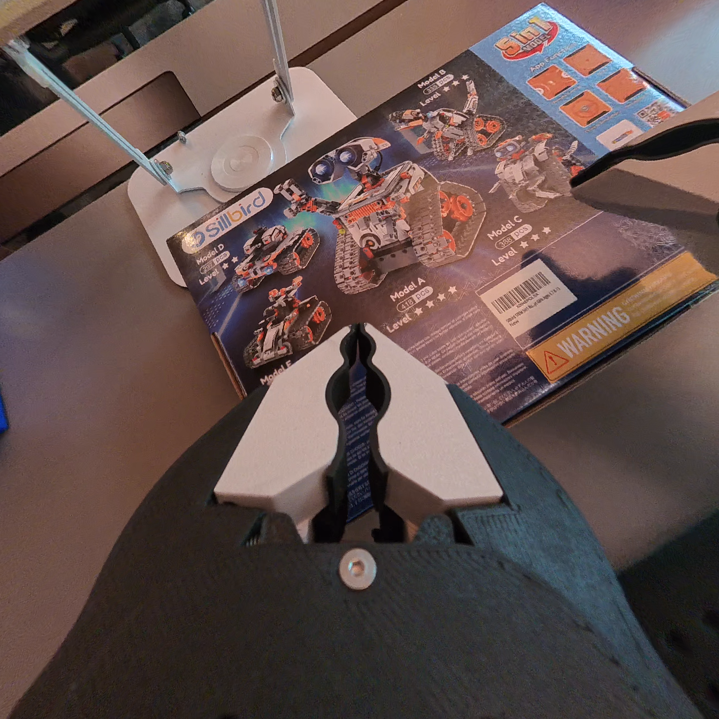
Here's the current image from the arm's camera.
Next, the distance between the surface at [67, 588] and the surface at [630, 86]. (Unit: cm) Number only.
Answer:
52
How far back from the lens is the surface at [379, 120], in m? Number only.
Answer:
0.21
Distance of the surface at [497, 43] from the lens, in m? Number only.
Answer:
0.21
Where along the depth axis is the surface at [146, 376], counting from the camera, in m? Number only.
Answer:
0.26
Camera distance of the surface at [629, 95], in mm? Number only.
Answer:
186
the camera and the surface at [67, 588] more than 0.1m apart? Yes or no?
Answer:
yes
